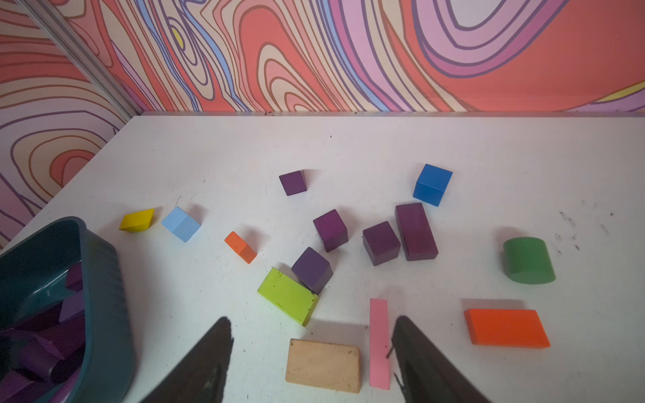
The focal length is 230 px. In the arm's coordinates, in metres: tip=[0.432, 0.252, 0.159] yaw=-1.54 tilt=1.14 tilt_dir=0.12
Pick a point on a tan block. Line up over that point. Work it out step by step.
Tan block: pixel (323, 364)
Where the gripper would land: (339, 360)
Gap right in the picture ~ -0.014 m
Gap up in the picture ~ -0.003 m
Picture right, in the arm's axes = (cos(yaw), sin(yaw)) = (cos(-1.54), sin(-1.54)) = (0.031, -1.000)
Picture up, in the arm's axes = (-sin(yaw), cos(yaw)) = (1.000, 0.031)
Move = gap right * picture right + gap up * picture up = -0.014 * (0.031, -1.000) + (-0.003) * (1.000, 0.031) = (-0.003, 0.014) m
Target = tip + move = (0.432, 0.252) + (-0.003, 0.014) = (0.429, 0.266) m
Length of the move = sqrt((-0.003)**2 + 0.014**2) = 0.014 m
Already lined up (within 0.02 m)? 0.014 < 0.02, so yes
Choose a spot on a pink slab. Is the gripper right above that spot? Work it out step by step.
Pink slab: pixel (379, 343)
Where the gripper would land: (339, 360)
Gap right in the picture ~ 0.034 m
Gap up in the picture ~ 0.011 m
Picture right, in the arm's axes = (cos(yaw), sin(yaw)) = (cos(-1.54), sin(-1.54)) = (0.031, -1.000)
Picture up, in the arm's axes = (-sin(yaw), cos(yaw)) = (1.000, 0.031)
Move = gap right * picture right + gap up * picture up = 0.034 * (0.031, -1.000) + 0.011 * (1.000, 0.031) = (0.012, -0.034) m
Target = tip + move = (0.432, 0.252) + (0.012, -0.034) = (0.444, 0.218) m
Length of the move = sqrt(0.012**2 + (-0.034)**2) = 0.036 m
Lined up (within 0.02 m)? 0.036 >= 0.02, so no
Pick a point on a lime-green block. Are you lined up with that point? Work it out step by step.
Lime-green block: pixel (287, 295)
Where the gripper would land: (339, 360)
Gap right in the picture ~ -0.052 m
Gap up in the picture ~ 0.056 m
Picture right, in the arm's axes = (cos(yaw), sin(yaw)) = (cos(-1.54), sin(-1.54)) = (0.031, -1.000)
Picture up, in the arm's axes = (-sin(yaw), cos(yaw)) = (1.000, 0.031)
Move = gap right * picture right + gap up * picture up = -0.052 * (0.031, -1.000) + 0.056 * (1.000, 0.031) = (0.054, 0.054) m
Target = tip + move = (0.432, 0.252) + (0.054, 0.054) = (0.486, 0.306) m
Length of the move = sqrt(0.054**2 + 0.054**2) = 0.076 m
Lined up (within 0.02 m)? 0.076 >= 0.02, so no
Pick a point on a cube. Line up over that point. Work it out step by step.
Cube: pixel (312, 268)
Where the gripper would land: (339, 360)
Gap right in the picture ~ -0.024 m
Gap up in the picture ~ 0.074 m
Picture right, in the arm's axes = (cos(yaw), sin(yaw)) = (cos(-1.54), sin(-1.54)) = (0.031, -1.000)
Picture up, in the arm's axes = (-sin(yaw), cos(yaw)) = (1.000, 0.031)
Move = gap right * picture right + gap up * picture up = -0.024 * (0.031, -1.000) + 0.074 * (1.000, 0.031) = (0.073, 0.026) m
Target = tip + move = (0.432, 0.252) + (0.073, 0.026) = (0.505, 0.278) m
Length of the move = sqrt(0.073**2 + 0.026**2) = 0.077 m
Already lined up (within 0.02 m)? 0.077 >= 0.02, so no
